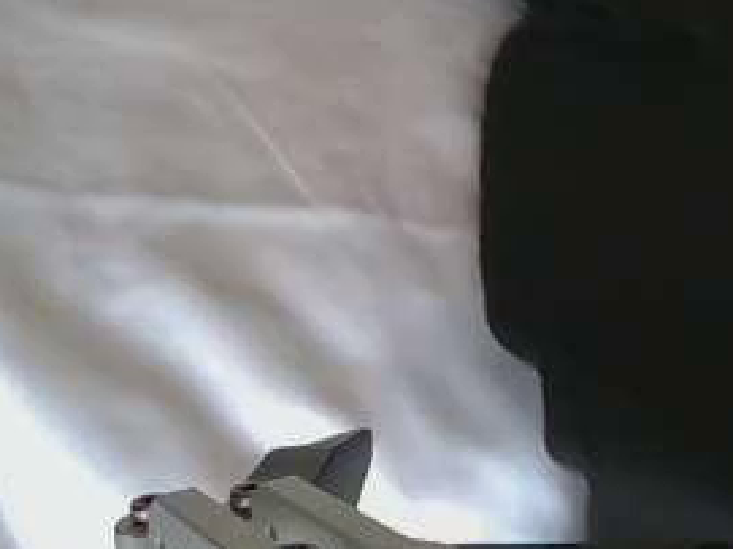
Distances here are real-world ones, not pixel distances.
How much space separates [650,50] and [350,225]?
0.17 meters

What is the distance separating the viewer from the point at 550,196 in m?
0.35

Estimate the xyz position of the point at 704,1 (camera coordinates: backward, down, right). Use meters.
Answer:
(-0.461, -0.124, 0.153)

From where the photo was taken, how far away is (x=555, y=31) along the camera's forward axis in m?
0.42

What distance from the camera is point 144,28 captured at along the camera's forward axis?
0.39 m

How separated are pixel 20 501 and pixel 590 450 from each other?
136 mm

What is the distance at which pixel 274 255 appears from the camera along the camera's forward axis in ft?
1.05

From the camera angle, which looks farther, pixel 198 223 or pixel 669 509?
pixel 198 223

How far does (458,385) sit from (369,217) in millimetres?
66

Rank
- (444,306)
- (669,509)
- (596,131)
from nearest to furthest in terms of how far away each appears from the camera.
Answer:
(669,509)
(444,306)
(596,131)

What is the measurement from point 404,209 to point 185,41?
104 millimetres

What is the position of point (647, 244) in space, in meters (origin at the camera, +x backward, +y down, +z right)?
(-0.342, -0.009, 0.092)

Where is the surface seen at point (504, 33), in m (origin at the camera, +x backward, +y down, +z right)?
(-0.416, -0.095, 0.054)

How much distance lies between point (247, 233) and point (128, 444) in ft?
0.25

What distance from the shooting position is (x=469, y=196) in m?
0.35

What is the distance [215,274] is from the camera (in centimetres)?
31.4

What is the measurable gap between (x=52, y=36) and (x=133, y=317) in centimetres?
12.6

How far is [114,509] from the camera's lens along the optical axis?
0.26m

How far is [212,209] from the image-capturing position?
331 millimetres

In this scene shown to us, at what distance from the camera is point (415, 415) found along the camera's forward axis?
11.41 inches

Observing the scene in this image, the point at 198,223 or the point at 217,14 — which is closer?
the point at 198,223

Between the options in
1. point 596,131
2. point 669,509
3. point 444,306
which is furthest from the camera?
point 596,131

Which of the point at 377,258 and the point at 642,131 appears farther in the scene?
the point at 642,131
